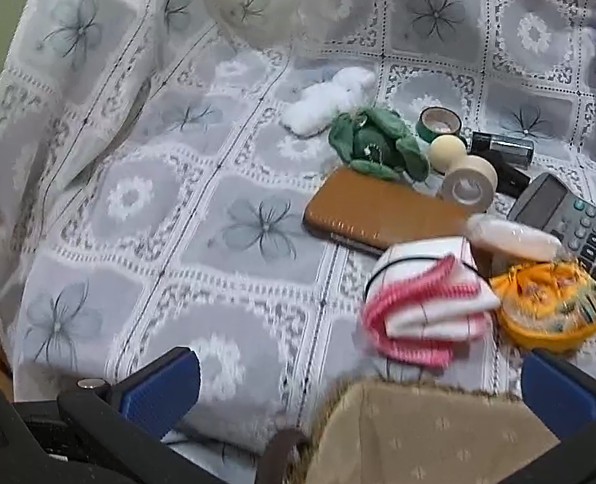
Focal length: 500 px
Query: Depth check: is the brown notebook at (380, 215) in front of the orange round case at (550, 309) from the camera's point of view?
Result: No.
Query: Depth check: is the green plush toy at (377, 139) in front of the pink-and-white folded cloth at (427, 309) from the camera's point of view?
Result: No.
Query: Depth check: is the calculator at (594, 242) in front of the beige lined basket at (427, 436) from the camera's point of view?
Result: No.
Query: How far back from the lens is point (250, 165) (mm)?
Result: Approx. 458 millimeters.
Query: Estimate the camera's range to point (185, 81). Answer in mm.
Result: Approx. 562 millimeters.
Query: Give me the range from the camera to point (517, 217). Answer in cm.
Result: Approx. 39.3 centimeters.
